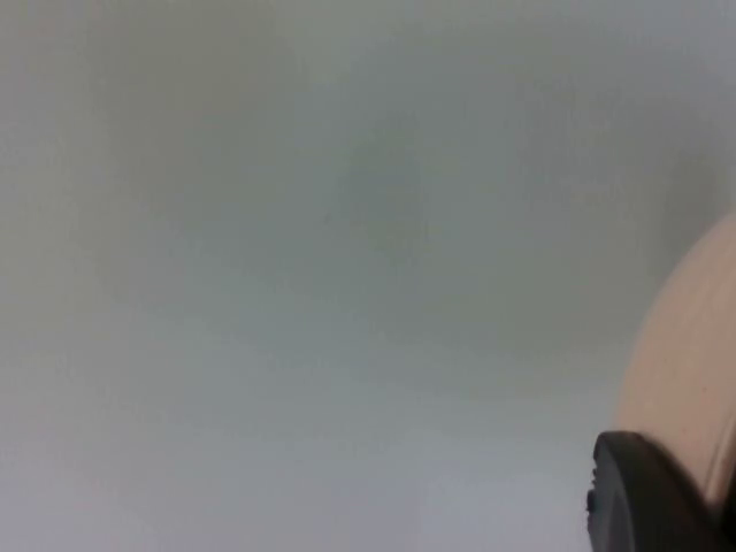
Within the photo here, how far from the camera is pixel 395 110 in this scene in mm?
261

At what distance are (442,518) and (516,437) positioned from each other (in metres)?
0.042

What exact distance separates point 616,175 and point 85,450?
8.70 inches

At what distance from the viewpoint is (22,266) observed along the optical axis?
254mm

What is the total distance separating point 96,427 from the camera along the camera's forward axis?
0.258m

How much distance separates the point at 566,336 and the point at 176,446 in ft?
0.496

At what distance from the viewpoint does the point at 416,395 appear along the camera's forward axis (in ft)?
0.871

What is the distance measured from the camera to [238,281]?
260mm

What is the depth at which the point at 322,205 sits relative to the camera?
10.26 inches

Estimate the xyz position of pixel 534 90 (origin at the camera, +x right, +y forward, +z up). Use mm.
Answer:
(60, 265, 74)

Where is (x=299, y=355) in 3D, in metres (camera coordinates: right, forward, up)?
(-0.027, 0.262, -0.025)

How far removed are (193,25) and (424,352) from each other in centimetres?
14.5

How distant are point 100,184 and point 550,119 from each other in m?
0.166

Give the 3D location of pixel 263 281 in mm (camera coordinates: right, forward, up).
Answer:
(-40, 260, 3)

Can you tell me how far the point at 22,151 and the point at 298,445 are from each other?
5.70 inches

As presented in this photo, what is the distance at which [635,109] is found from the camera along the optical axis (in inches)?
10.54

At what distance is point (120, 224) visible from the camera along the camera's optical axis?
10.08 inches

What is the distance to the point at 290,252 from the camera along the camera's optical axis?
0.854 feet
